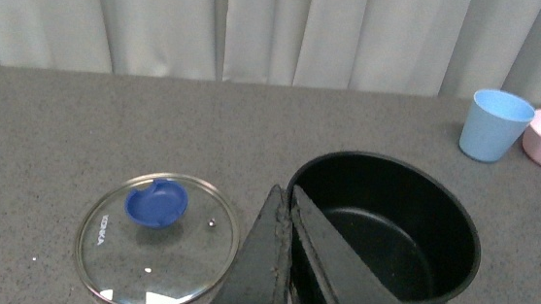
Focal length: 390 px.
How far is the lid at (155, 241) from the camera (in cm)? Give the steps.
Actual size ≈ 16.9 cm
Opposite edges: (82, 279), (229, 205)
Size in the image = √((229 − 82)² + (279 − 205)²) = 165 px
Distance from the camera = focal length × actual size ÷ size in the image = 390 × 16.9 ÷ 165 = 39.9 cm
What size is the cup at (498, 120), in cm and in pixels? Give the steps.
Actual size ≈ 10.3 cm
Opposite edges: (485, 162), (507, 93)
Size in the image = √((507 − 485)² + (162 − 93)²) = 72 px
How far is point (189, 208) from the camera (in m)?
0.44
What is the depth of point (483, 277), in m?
0.40
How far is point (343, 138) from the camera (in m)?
0.58
